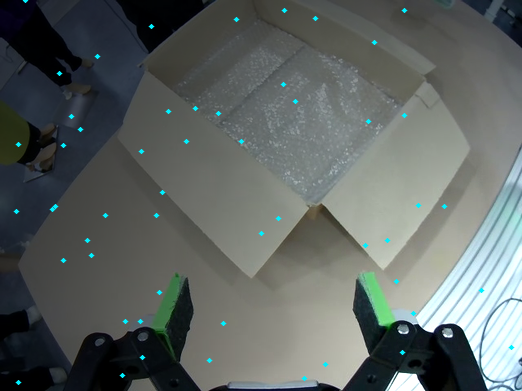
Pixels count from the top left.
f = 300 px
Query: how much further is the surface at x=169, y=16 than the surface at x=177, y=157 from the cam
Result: Roughly 57.1 cm.
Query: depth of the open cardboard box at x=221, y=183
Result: Looks like 38.1 cm.
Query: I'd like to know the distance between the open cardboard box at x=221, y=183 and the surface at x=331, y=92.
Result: Best guess: 24.5 cm.
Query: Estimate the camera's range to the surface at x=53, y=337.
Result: Depth: 138.4 cm.
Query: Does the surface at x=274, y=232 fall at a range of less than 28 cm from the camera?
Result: Nope
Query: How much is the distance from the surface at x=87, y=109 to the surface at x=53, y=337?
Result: Somewhere around 151.5 cm.
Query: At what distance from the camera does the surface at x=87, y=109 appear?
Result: Depth: 170.0 cm.
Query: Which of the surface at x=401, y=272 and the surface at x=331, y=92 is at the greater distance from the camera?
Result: The farther one is the surface at x=331, y=92.
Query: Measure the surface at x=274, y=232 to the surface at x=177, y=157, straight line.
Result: approx 17.5 cm
